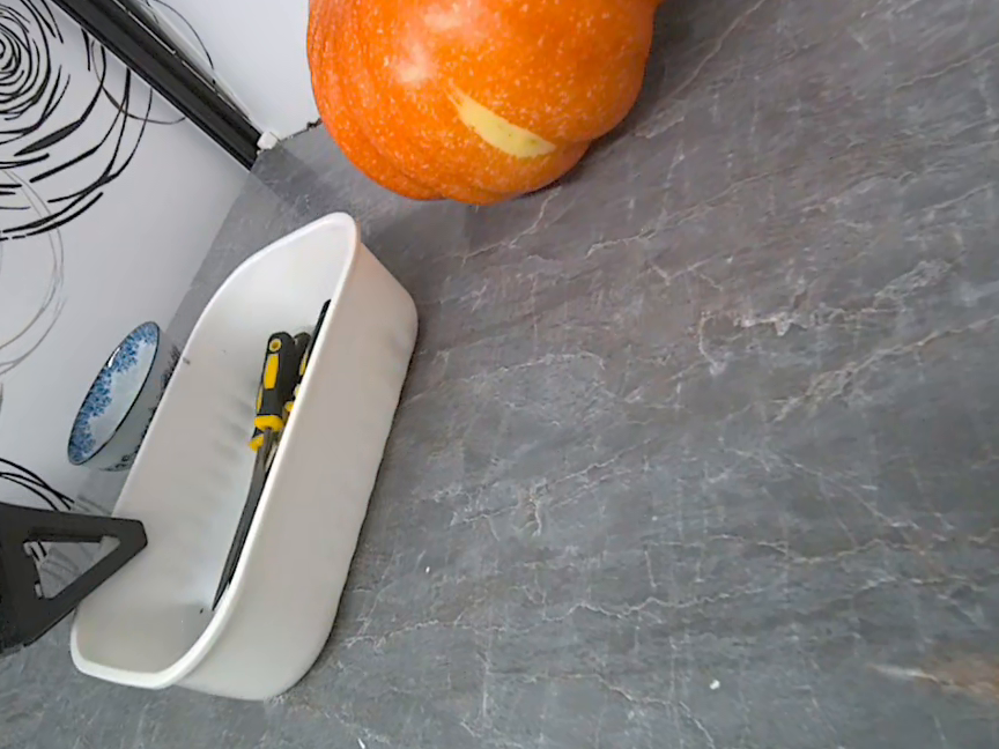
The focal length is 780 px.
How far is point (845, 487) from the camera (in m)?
0.230
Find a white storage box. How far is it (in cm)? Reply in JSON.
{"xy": [156, 637], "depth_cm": 43.8}
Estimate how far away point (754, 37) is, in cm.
34.9
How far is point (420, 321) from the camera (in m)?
0.440
